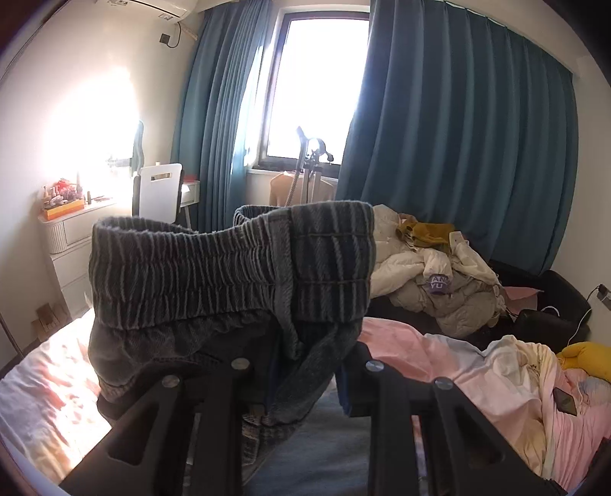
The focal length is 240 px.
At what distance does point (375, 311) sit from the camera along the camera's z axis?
96.4 cm

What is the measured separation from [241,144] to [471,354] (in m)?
1.632

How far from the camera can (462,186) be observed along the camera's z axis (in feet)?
3.635

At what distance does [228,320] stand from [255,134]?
1699 mm

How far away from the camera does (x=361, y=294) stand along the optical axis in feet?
0.287

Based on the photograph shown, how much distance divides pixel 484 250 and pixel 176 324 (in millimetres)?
1620

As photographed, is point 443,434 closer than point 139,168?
Yes

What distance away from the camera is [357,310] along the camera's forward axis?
87 mm

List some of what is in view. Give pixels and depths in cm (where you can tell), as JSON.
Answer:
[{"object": "white dresser", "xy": [72, 248]}, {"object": "garment steamer stand", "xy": [308, 167], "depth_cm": 119.1}, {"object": "white chair", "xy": [157, 194], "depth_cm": 95.3}]

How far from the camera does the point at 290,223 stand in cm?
8.6

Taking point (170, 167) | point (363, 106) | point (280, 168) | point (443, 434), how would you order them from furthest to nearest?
point (280, 168) → point (363, 106) → point (170, 167) → point (443, 434)

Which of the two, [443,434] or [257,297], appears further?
[257,297]

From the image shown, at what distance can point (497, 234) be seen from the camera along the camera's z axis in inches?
42.92

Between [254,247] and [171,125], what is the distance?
1.978m

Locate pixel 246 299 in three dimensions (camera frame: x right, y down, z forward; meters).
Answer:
(-0.024, 0.016, 0.094)

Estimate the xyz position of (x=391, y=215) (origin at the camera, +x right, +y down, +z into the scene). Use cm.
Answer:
(47.6, -24.7, 120.9)

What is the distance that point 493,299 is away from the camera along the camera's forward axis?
0.839 m

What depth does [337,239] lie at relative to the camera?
8.5 centimetres
